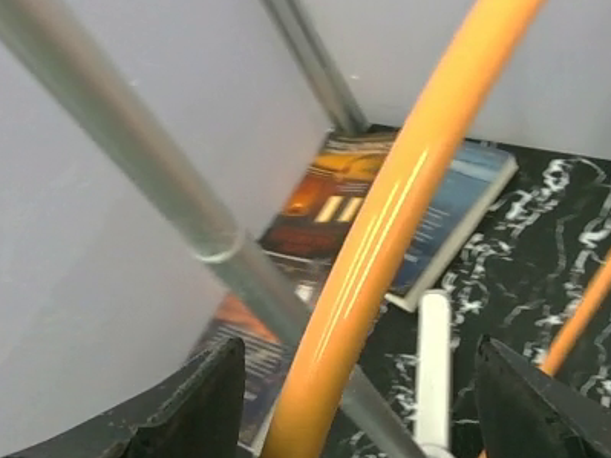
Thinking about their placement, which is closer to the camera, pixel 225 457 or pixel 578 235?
pixel 225 457

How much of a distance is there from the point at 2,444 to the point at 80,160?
266mm

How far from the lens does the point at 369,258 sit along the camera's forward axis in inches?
3.69

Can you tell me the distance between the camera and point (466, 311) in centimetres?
59.6

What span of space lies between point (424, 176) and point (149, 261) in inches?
22.51

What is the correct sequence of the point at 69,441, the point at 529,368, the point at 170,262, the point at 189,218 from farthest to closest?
the point at 170,262 → the point at 189,218 → the point at 529,368 → the point at 69,441

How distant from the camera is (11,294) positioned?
1.746 ft

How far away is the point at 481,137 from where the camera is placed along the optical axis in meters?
0.709

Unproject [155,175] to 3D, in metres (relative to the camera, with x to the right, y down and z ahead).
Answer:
(-0.048, -0.017, 0.200)

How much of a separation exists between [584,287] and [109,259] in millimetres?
460

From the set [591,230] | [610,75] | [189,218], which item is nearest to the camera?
[189,218]

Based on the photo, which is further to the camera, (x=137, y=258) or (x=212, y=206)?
(x=137, y=258)

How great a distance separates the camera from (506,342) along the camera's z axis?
55.8cm

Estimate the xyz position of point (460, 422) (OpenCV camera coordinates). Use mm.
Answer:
(143, 178, 532)

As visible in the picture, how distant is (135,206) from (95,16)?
0.172 meters

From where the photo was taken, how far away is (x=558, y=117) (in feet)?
2.012

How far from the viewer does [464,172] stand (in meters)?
0.676

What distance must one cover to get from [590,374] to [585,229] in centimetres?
15.9

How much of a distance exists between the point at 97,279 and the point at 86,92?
0.446 metres

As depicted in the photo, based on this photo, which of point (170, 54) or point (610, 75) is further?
point (170, 54)

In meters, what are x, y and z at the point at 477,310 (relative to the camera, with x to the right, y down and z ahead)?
(0.174, 0.082, 0.592)

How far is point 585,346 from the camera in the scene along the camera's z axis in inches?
20.51

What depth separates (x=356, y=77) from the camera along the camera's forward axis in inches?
29.23
